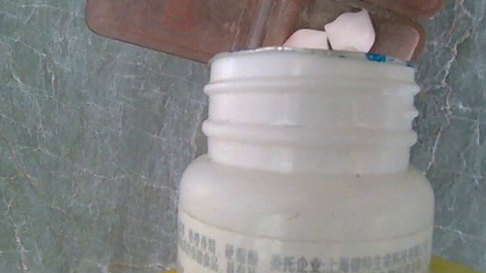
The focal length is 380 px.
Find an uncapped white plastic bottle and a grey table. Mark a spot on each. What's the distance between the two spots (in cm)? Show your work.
Uncapped white plastic bottle: at (308, 216), depth: about 5.3 cm
Grey table: at (71, 187), depth: about 16.6 cm
Offset in the image plane: about 9.9 cm
Depth offset = 16.6 - 5.3 = 11.3 cm
Distance = sqrt(offset in the image plane^2 + depth offset^2) = sqrt(9.9^2 + 11.3^2) = 15.0 cm
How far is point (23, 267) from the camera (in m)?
0.19
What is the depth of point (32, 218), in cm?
18.1
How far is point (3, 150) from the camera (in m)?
0.17
